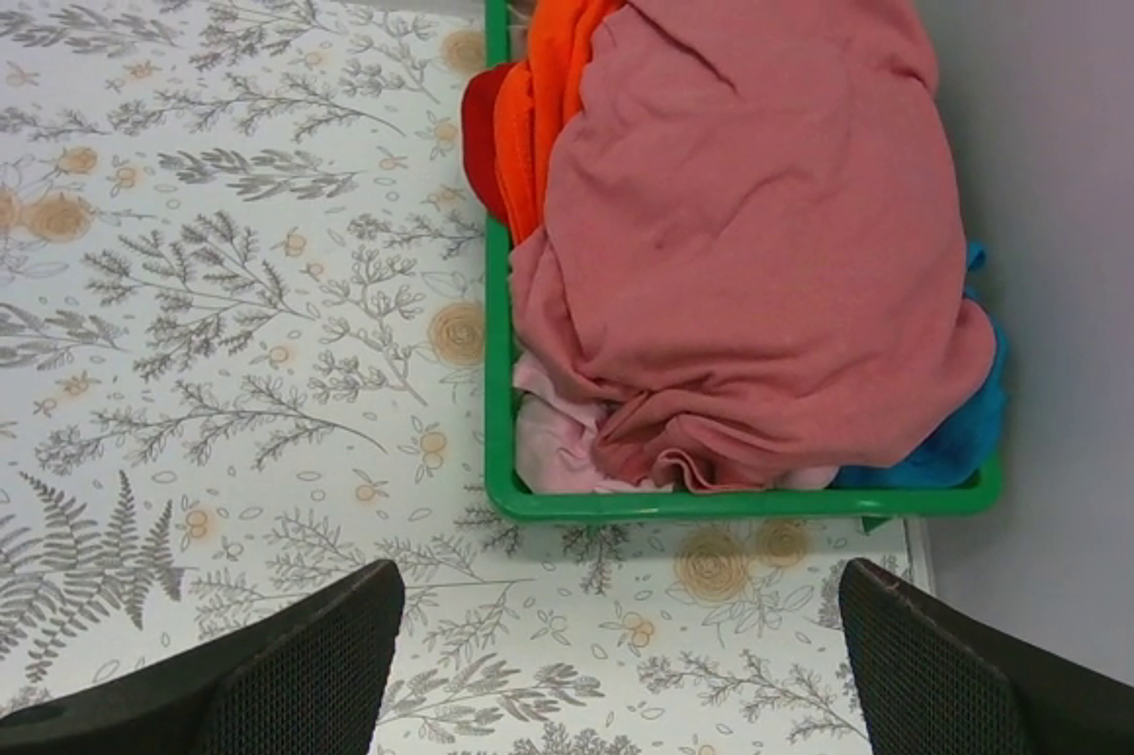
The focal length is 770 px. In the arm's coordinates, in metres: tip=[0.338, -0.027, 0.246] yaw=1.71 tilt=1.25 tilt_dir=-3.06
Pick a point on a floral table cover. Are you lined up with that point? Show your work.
Floral table cover: at (622, 748)
Spot straight below the gripper: (548, 694)
Error right in the image ≈ 0.036 m
Error up in the image ≈ -0.024 m
Image right, in the arm's axes = (cos(yaw), sin(yaw)) = (cos(1.71), sin(1.71)) = (-0.139, 0.990)
Image up, in the arm's axes = (-sin(yaw), cos(yaw)) = (-0.990, -0.139)
Move = error right · image right + error up · image up = 0.036 · (-0.139, 0.990) + (-0.024) · (-0.990, -0.139) = (0.019, 0.039) m
New position = tip + move = (0.338, -0.027) + (0.019, 0.039) = (0.357, 0.012) m
Length of the move = √(0.019² + 0.039²) = 0.043 m
Lined up (within 0.02 m)? 0.043 ≥ 0.02, so no
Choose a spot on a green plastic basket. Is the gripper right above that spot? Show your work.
Green plastic basket: at (515, 499)
Spot straight below the gripper: (548, 694)
Error right in the image ≈ -0.021 m
Error up in the image ≈ 0.075 m
Image right, in the arm's axes = (cos(yaw), sin(yaw)) = (cos(1.71), sin(1.71)) = (-0.139, 0.990)
Image up, in the arm's axes = (-sin(yaw), cos(yaw)) = (-0.990, -0.139)
Move = error right · image right + error up · image up = -0.021 · (-0.139, 0.990) + 0.075 · (-0.990, -0.139) = (-0.071, -0.031) m
New position = tip + move = (0.338, -0.027) + (-0.071, -0.031) = (0.267, -0.058) m
Length of the move = √((-0.071)² + (-0.031)²) = 0.077 m
Lined up (within 0.02 m)? 0.077 ≥ 0.02, so no
